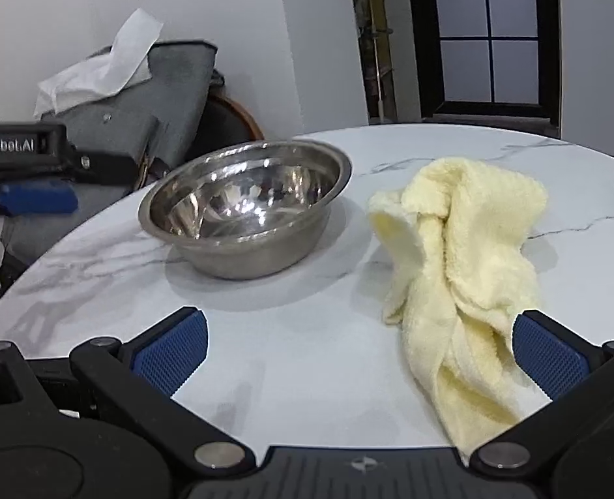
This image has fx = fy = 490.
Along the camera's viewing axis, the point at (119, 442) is 6.0 centimeters out.
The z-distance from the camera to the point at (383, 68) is 226.7 centimeters.
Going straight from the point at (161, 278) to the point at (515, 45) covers 222.0 centimeters.
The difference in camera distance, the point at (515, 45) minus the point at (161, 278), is 166.3 centimeters.
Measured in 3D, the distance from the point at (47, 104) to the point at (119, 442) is 78.7 centimeters.
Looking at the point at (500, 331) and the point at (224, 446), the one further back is the point at (500, 331).
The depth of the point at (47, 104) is 68.7 centimeters.
